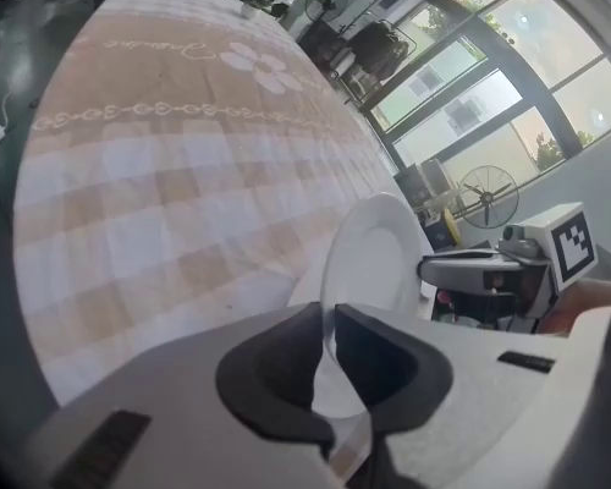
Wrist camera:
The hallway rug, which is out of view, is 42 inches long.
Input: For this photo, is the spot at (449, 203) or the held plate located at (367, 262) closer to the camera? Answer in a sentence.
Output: When the spot at (449, 203) and the held plate located at (367, 262) are compared by distance to the camera, the closer is the held plate located at (367, 262).
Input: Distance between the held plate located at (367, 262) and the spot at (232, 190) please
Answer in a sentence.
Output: distance from the held plate located at (367, 262) to the spot at (232, 190) is roughly 13.0 cm
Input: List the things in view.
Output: Gripper jaws, white plates, checked tablecloth, fan, windows, second gripper with a black-and-white marker.
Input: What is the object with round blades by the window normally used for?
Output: It is a fan, used to move air and cool a room.
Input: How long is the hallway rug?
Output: The hallway rug is 42 inches long.
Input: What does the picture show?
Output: A gripper holds a white plate beside a table with a brown and white checked cloth, in a room with large windows.
